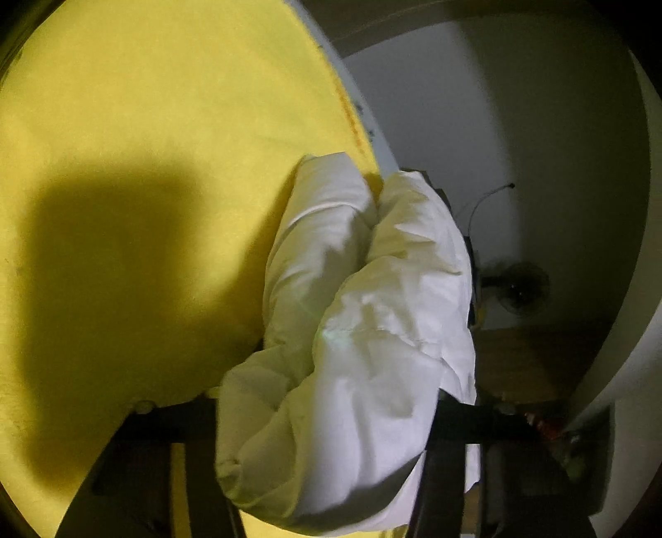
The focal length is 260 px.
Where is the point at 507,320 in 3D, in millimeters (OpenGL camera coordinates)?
(1927, -447, -2243)

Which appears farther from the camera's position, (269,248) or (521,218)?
(521,218)

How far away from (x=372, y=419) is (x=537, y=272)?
6.739 ft

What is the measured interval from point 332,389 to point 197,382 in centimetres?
6.8

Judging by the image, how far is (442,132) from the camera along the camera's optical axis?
4.405ft

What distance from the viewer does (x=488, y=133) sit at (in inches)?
47.18

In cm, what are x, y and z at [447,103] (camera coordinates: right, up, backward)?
(74.7, 110.7, -119.3)

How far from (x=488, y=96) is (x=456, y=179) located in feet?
2.144

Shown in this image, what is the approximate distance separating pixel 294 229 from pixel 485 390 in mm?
2474

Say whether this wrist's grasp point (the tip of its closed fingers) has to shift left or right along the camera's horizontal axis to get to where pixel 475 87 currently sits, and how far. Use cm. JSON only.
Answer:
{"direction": "right", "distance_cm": 89.7}

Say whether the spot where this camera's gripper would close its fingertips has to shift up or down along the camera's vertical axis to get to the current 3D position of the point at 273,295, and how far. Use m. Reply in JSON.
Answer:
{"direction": "up", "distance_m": 0.027}

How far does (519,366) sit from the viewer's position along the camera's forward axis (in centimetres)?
190.2

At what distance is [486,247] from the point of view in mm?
1729

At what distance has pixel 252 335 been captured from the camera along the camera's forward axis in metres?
0.126

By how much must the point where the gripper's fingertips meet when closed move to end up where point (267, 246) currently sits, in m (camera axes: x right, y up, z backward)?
(-0.036, 0.054, -0.015)

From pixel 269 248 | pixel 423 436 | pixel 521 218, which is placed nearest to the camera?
pixel 423 436

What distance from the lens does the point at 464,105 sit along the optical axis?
115.4cm

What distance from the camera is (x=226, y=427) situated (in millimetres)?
66

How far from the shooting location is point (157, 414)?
0.064 metres

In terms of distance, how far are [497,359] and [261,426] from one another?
9.186 ft

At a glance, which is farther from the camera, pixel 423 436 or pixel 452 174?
pixel 452 174

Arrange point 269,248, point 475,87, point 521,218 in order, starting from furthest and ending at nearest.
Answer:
point 521,218
point 475,87
point 269,248

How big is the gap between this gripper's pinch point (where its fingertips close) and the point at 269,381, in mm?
50

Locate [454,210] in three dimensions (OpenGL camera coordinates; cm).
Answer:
(91.8, 50.2, -167.0)

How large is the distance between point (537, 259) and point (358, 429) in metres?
2.279

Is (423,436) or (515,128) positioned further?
(515,128)

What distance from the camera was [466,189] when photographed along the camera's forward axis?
4.999ft
